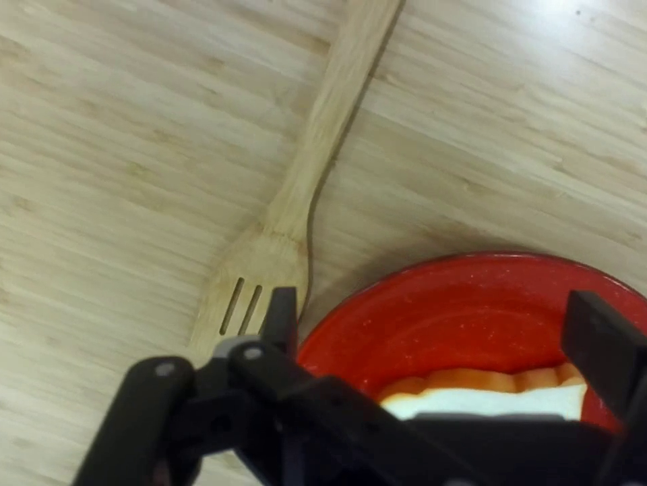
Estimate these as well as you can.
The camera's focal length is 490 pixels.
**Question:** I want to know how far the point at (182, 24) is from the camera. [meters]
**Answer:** It's roughly 0.260 m from the lens.

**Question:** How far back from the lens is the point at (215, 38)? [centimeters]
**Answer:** It's 26.1 cm away.

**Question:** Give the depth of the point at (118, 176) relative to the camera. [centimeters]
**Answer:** Looks like 29.6 cm.

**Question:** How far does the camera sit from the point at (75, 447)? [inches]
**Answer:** Around 15.2 in.

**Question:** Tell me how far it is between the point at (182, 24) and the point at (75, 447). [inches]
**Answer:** Approximately 12.6 in.

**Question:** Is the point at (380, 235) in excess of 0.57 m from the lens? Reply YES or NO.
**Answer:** NO.

